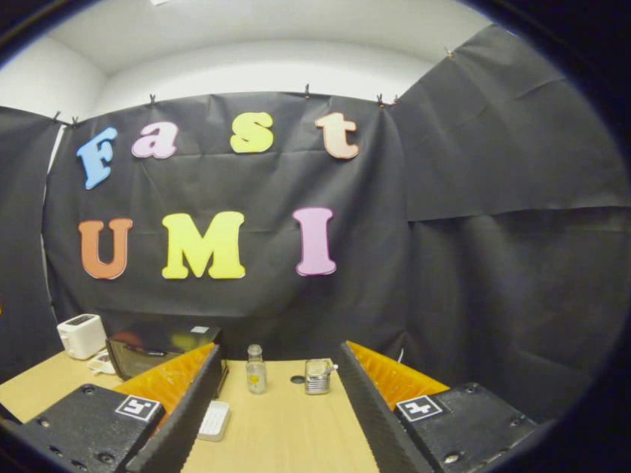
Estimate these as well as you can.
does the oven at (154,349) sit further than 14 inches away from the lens Yes.
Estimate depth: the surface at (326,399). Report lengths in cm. 55.3 centimetres.
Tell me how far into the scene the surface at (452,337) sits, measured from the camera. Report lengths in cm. 72.8 centimetres.
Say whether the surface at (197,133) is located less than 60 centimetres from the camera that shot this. No.
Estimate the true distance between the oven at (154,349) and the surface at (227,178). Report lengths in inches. 31.2 inches.
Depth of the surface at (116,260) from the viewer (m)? 0.783 metres.
